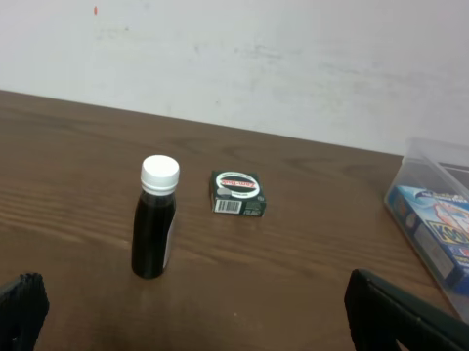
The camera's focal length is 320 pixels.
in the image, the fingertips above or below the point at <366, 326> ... above
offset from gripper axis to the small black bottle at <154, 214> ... left: 3 centimetres, then down: 7 centimetres
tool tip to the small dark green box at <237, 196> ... 29 centimetres
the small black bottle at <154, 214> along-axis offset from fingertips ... 15 centimetres
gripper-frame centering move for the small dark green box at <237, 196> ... right: 6 centimetres, then down: 12 centimetres
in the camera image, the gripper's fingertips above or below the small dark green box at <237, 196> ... below
